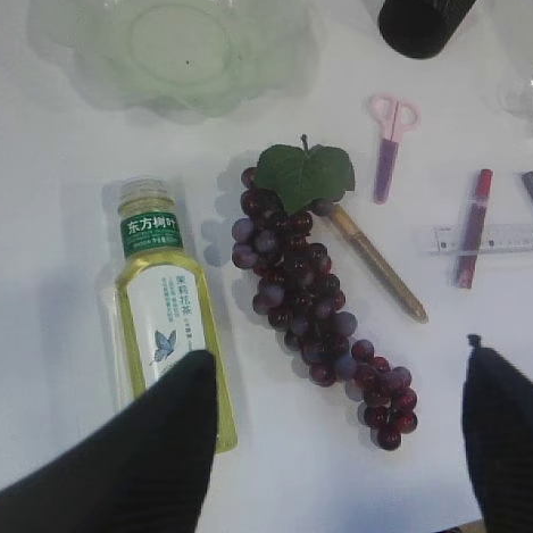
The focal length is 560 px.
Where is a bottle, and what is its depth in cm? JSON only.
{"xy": [165, 305], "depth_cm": 37.1}
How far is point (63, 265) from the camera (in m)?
0.420
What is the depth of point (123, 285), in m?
0.376
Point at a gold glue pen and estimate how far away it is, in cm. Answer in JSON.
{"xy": [339, 217], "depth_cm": 48.9}
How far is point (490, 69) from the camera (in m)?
0.622
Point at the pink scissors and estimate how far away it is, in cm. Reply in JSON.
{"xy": [397, 115], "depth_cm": 56.2}
